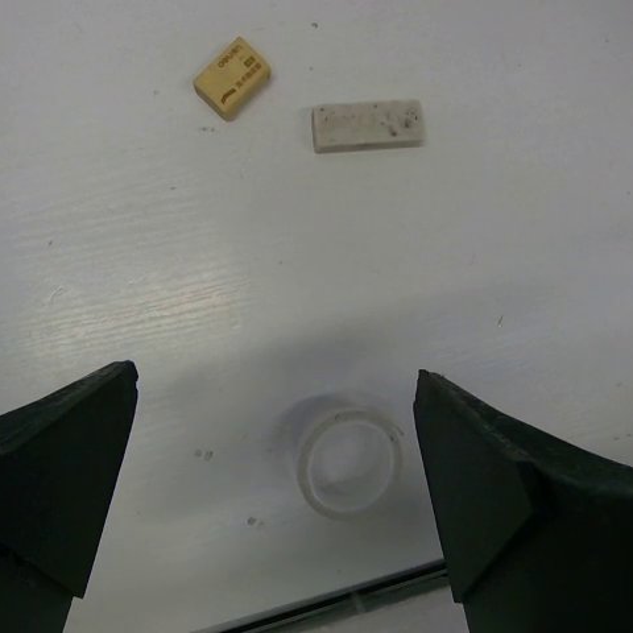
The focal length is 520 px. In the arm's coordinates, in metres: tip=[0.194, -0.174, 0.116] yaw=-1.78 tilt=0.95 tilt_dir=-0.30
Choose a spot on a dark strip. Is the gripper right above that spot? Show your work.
Dark strip: pixel (332, 607)
Where the gripper would land: (256, 367)
Offset right in the picture ≈ 0.039 m
Offset up in the picture ≈ -0.118 m
Picture right, in the arm's axes = (cos(yaw), sin(yaw)) = (cos(-1.78), sin(-1.78)) = (-0.208, -0.978)
Picture up, in the arm's axes = (-sin(yaw), cos(yaw)) = (0.978, -0.208)
Move = offset right × picture right + offset up × picture up = 0.039 × (-0.208, -0.978) + (-0.118) × (0.978, -0.208) = (-0.124, -0.014) m
Target = tip + move = (0.194, -0.174) + (-0.124, -0.014) = (0.070, -0.188) m
Length of the move = √((-0.124)² + (-0.014)²) = 0.125 m
Lined up (within 0.02 m)? 0.125 ≥ 0.02, so no
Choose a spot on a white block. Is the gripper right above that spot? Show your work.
White block: pixel (367, 125)
Where the gripper would land: (256, 367)
Offset right in the picture ≈ 0.053 m
Offset up in the picture ≈ 0.118 m
Picture right, in the arm's axes = (cos(yaw), sin(yaw)) = (cos(-1.78), sin(-1.78)) = (-0.208, -0.978)
Picture up, in the arm's axes = (-sin(yaw), cos(yaw)) = (0.978, -0.208)
Move = offset right × picture right + offset up × picture up = 0.053 × (-0.208, -0.978) + 0.118 × (0.978, -0.208) = (0.104, -0.076) m
Target = tip + move = (0.194, -0.174) + (0.104, -0.076) = (0.298, -0.250) m
Length of the move = √(0.104² + (-0.076)²) = 0.129 m
Lined up (within 0.02 m)? 0.129 ≥ 0.02, so no
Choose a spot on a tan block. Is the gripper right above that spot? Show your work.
Tan block: pixel (231, 77)
Where the gripper would land: (256, 367)
Offset right in the picture ≈ -0.014 m
Offset up in the picture ≈ 0.137 m
Picture right, in the arm's axes = (cos(yaw), sin(yaw)) = (cos(-1.78), sin(-1.78)) = (-0.208, -0.978)
Picture up, in the arm's axes = (-sin(yaw), cos(yaw)) = (0.978, -0.208)
Move = offset right × picture right + offset up × picture up = -0.014 × (-0.208, -0.978) + 0.137 × (0.978, -0.208) = (0.137, -0.015) m
Target = tip + move = (0.194, -0.174) + (0.137, -0.015) = (0.331, -0.189) m
Length of the move = √(0.137² + (-0.015)²) = 0.138 m
Lined up (within 0.02 m)? 0.138 ≥ 0.02, so no
